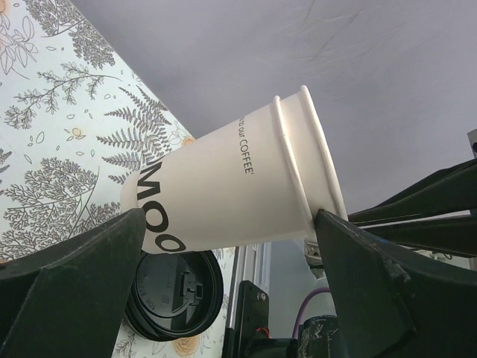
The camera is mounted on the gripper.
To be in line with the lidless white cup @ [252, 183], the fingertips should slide 11mm right.
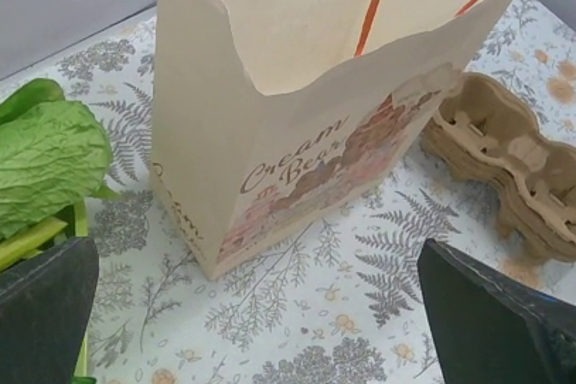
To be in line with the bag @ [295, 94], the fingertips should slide 16mm right.
